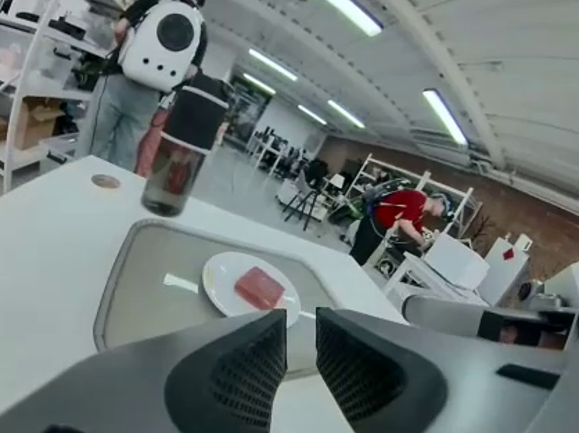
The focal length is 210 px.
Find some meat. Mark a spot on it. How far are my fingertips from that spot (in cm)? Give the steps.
Where the fingertips would meet: pixel (315, 297), depth ≈ 11.0 cm
Meat: pixel (255, 287), depth ≈ 27.4 cm
Ahead = object depth − fingertip depth = 27.4 − 11.0 = 16.4 cm
Right of the fingertips ≈ -7.1 cm
Down from the fingertips ≈ 6.6 cm
Total distance = √(ahead² + right² + down²) = √(16.4² + (-7.1)² + 6.6²) = 19.1 cm
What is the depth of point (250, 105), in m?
4.933
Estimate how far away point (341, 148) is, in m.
5.313
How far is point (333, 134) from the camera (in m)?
5.514
